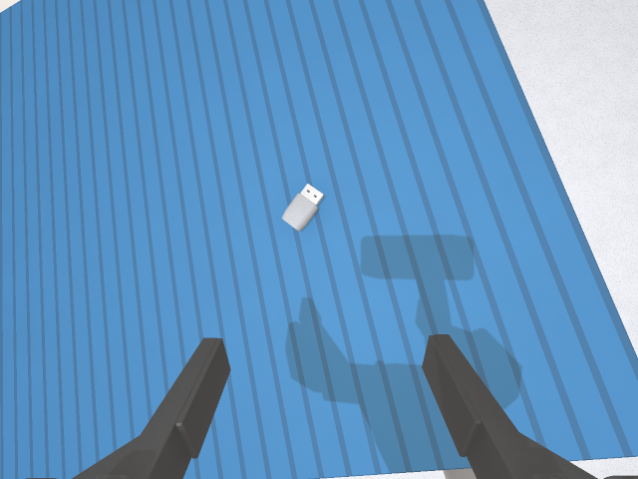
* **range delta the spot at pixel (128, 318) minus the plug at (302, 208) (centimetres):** 3.1
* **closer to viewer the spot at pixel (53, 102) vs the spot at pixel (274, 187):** spot at pixel (274, 187)
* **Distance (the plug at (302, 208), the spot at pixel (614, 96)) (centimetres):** 148.3
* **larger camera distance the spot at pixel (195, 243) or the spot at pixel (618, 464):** spot at pixel (618, 464)
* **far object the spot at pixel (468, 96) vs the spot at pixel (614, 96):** spot at pixel (614, 96)
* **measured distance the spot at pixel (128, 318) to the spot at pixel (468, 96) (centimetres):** 29.8
